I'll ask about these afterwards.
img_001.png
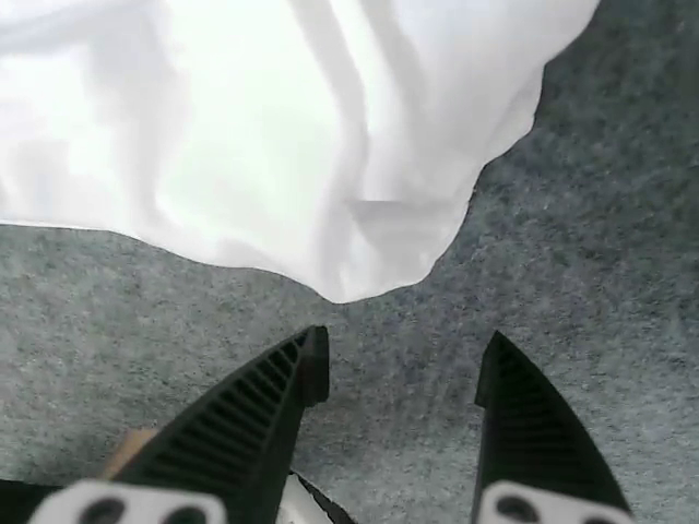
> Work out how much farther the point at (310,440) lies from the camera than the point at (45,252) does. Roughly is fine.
The point at (310,440) is farther from the camera than the point at (45,252) by 4 cm.
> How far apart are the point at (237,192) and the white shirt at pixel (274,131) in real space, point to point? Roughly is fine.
The actual distance between the point at (237,192) and the white shirt at pixel (274,131) is close to 2 cm.
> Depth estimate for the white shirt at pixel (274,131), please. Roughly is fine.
The distance from the camera to the white shirt at pixel (274,131) is 13 cm.
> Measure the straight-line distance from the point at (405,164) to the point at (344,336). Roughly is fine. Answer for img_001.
Going straight from the point at (405,164) to the point at (344,336) covers 8 cm.
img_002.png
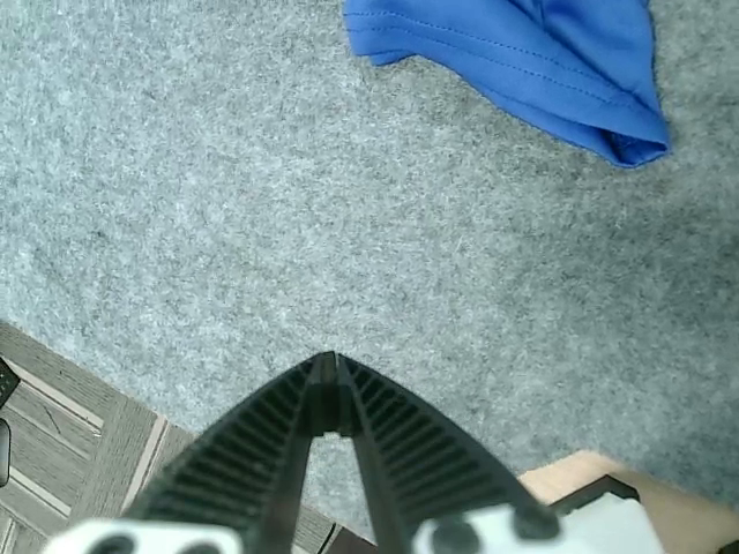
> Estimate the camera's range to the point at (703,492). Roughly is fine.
The z-distance from the camera to the point at (703,492) is 21 cm.
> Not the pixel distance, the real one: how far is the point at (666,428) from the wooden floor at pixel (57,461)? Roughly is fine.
A straight line from the point at (666,428) to the wooden floor at pixel (57,461) would be 129 cm long.
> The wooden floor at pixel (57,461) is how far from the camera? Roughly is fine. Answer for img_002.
Measured from the camera, the wooden floor at pixel (57,461) is 116 cm away.
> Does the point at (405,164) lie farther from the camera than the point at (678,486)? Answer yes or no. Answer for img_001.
No
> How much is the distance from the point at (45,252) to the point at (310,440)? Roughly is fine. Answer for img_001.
distance from the point at (45,252) to the point at (310,440) is roughly 13 cm
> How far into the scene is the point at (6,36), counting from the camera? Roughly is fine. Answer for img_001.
By my estimate, the point at (6,36) is 13 cm from the camera.
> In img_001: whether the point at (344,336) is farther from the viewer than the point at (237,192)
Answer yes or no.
Yes
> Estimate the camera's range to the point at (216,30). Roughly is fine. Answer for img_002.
From the lens, the point at (216,30) is about 27 cm away.
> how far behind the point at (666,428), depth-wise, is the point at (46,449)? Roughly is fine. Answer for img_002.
Taking the point at (666,428) as the reference, the point at (46,449) is farther away by 95 cm.
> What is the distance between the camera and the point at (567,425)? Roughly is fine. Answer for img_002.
From the lens, the point at (567,425) is about 23 cm away.
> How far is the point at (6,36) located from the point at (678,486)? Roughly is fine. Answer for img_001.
In the real scene, the point at (6,36) and the point at (678,486) are separated by 30 cm, point to point.
